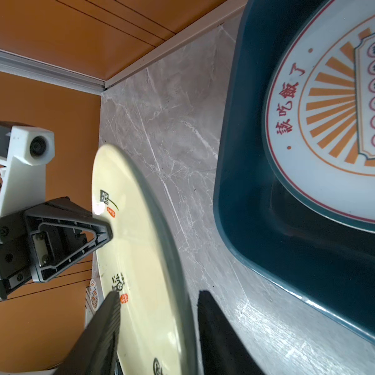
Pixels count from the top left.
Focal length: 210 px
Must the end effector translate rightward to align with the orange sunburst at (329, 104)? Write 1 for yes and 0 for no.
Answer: 1
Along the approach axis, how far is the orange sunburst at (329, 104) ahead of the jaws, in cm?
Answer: 12.4
